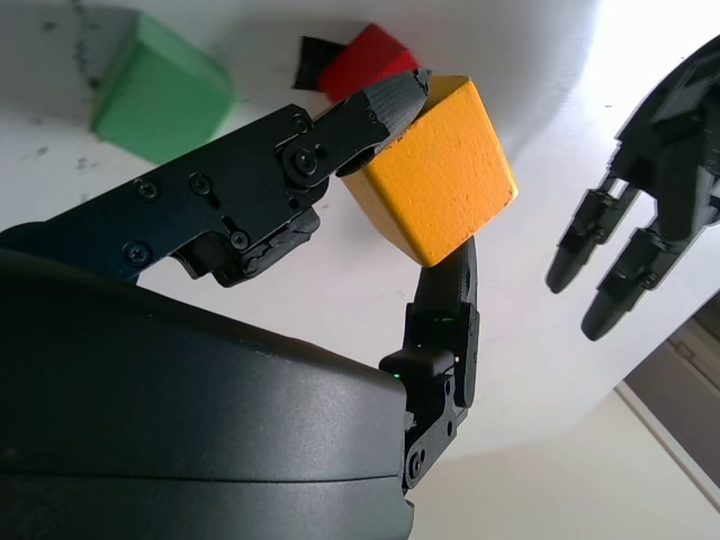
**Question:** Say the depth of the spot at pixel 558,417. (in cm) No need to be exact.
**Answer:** 76 centimetres

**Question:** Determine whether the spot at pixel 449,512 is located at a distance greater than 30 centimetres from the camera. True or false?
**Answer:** true

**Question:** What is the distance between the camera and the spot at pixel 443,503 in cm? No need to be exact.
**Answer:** 75 centimetres

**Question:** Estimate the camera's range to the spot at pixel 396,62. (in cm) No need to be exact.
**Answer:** 21 centimetres

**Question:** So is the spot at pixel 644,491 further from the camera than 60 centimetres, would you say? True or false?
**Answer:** true

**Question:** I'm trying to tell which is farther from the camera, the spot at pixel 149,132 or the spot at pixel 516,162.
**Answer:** the spot at pixel 516,162

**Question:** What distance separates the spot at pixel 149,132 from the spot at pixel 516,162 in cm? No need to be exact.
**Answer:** 26 centimetres

